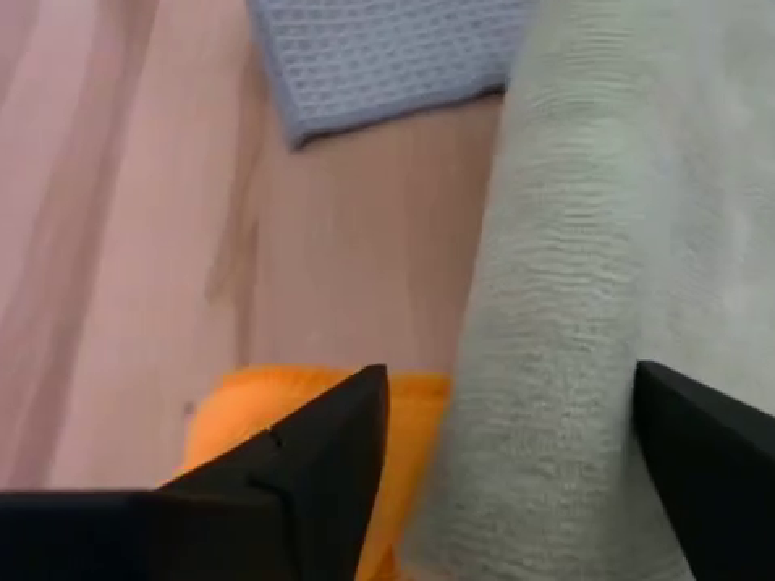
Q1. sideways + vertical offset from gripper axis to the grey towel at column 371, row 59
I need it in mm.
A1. left by 44 millimeters, then up by 70 millimeters

